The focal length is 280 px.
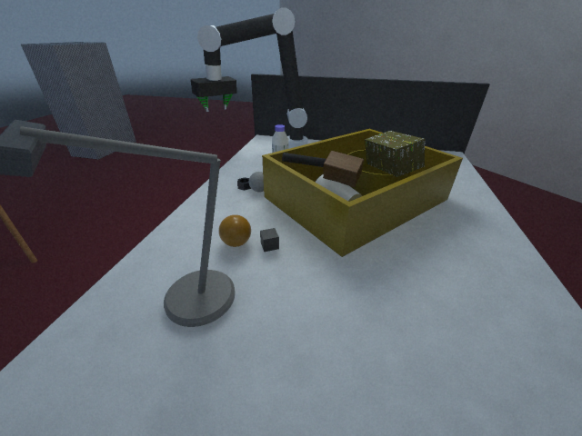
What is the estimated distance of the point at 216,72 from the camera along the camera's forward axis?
0.90 meters

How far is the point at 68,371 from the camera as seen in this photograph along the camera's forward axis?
0.37 meters

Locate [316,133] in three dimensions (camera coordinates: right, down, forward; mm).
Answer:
(104, -350, 1161)

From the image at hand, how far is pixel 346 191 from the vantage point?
63.4 cm

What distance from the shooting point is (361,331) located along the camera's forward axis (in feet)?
1.40

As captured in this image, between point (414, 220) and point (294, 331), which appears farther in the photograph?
point (414, 220)

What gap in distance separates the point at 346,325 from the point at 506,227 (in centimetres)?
49.7

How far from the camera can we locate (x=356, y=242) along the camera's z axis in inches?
22.52

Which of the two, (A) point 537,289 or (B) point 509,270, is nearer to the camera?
(A) point 537,289

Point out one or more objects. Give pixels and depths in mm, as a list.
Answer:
- block [269,240]: 563 mm
- ball [256,182]: 750 mm
- box [396,153]: 621 mm

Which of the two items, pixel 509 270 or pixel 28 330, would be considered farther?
pixel 28 330

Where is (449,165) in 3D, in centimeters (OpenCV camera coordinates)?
(38.0, -12.5, 66.8)

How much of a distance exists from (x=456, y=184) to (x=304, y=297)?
638mm

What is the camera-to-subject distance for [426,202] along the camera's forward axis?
0.68 meters

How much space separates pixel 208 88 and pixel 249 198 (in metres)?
0.43

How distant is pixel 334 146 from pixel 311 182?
0.29 meters

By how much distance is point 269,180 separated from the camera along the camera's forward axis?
0.71 metres

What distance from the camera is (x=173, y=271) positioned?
1.734ft
